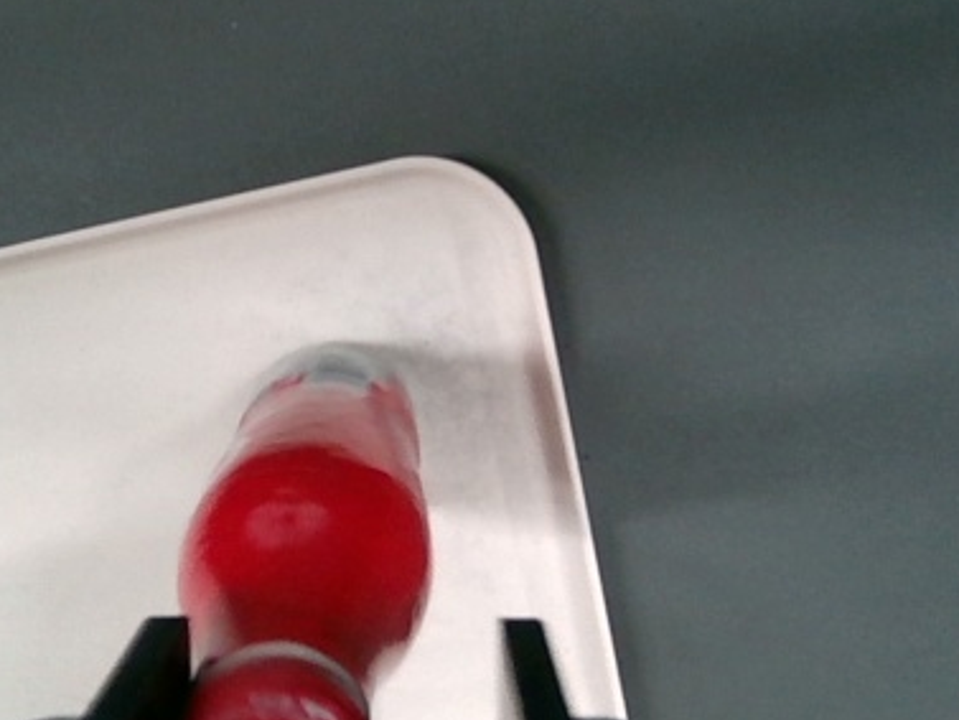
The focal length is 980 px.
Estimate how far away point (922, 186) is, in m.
0.281
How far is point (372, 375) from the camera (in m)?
0.277
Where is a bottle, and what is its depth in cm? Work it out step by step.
Position in the image: (306, 571)
Endpoints: (182, 597), (397, 651)
Span in the image = sqrt((397 - 182)^2 + (651 - 597)^2) = 222 px
Real span ≈ 3.9 cm
Depth = focal length * real span / span in the image = 980 * 3.9 / 222 = 17.2 cm
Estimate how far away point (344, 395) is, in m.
0.241
